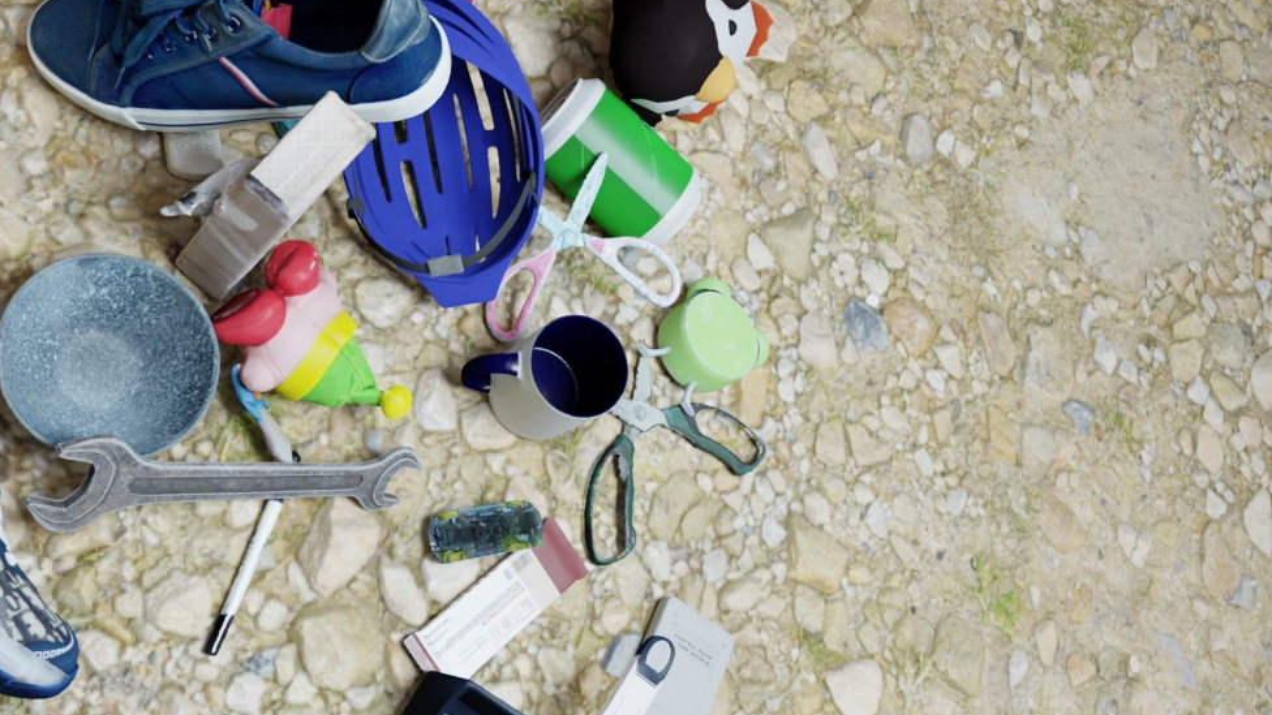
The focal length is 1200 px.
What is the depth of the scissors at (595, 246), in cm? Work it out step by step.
Opposite edges: (491, 336), (648, 240)
Physical size across the view ≈ 14.5 cm
Size in the image = √((648 − 491)² + (336 − 240)²) = 184 px
Distance from the camera = focal length × physical size ÷ size in the image = 1200 × 14.5 ÷ 184 = 94.6 cm
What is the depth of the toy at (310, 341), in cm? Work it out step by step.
Opposite edges: (283, 240), (401, 418)
Physical size across the view ≈ 14.9 cm
Size in the image = √((401 − 283)² + (418 − 240)²) = 214 px
Distance from the camera = focal length × physical size ÷ size in the image = 1200 × 14.9 ÷ 214 = 83.6 cm
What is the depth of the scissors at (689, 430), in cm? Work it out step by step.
Opposite edges: (731, 414), (588, 558)
Physical size across the view ≈ 17.0 cm
Size in the image = √((731 − 588)² + (558 − 414)²) = 203 px
Distance from the camera = focal length × physical size ÷ size in the image = 1200 × 17.0 ÷ 203 = 100.5 cm
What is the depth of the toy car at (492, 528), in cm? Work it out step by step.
Opposite edges: (427, 540), (542, 520)
Physical size across the view ≈ 8.8 cm
Size in the image = √((542 − 427)² + (540 − 520)²) = 117 px
Distance from the camera = focal length × physical size ÷ size in the image = 1200 × 8.8 ÷ 117 = 90.3 cm
